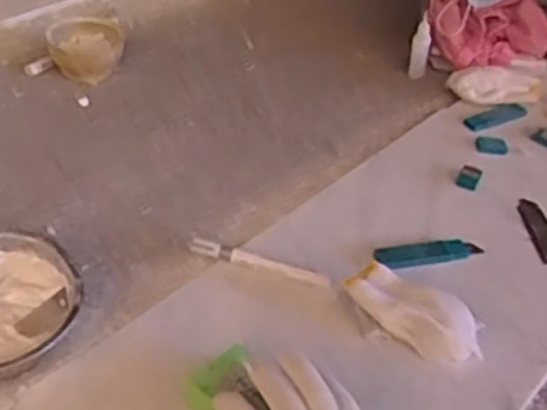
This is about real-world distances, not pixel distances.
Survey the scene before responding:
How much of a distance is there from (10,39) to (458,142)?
61.9cm

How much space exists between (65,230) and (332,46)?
0.539 meters

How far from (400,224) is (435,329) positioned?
179mm

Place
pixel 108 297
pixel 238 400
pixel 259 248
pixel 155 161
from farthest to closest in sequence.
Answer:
pixel 155 161 → pixel 259 248 → pixel 108 297 → pixel 238 400

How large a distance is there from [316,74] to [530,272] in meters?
0.420

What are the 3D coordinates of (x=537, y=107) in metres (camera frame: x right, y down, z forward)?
(0.368, -0.137, 1.100)

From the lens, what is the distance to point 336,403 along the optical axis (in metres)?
0.596

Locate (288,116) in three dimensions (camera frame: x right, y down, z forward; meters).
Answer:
(0.020, -0.113, 1.008)

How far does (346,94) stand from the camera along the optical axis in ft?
3.548

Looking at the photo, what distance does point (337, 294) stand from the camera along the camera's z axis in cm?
75.3

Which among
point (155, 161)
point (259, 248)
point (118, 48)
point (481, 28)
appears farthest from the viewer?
point (481, 28)

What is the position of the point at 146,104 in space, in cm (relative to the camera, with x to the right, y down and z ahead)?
(-16.1, -12.8, 99.6)

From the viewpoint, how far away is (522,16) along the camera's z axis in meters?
1.154

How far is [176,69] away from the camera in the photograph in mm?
1068

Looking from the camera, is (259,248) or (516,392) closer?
(516,392)

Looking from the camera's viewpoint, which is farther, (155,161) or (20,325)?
(155,161)

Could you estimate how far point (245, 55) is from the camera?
112.1 centimetres

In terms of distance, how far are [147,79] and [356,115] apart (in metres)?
0.280

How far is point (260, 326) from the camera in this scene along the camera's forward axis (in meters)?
0.711

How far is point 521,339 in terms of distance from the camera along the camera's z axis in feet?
2.516

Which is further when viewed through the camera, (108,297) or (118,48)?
(118,48)

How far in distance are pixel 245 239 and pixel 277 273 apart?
0.067m

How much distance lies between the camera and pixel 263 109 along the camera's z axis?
101.8 cm
